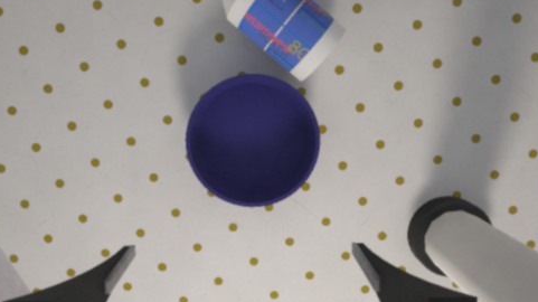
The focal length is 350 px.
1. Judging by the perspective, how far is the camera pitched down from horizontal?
79°.
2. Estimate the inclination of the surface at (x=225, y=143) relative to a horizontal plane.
0°.
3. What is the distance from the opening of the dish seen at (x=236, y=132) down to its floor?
36 mm.
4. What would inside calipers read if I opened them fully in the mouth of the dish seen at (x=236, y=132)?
129 mm.
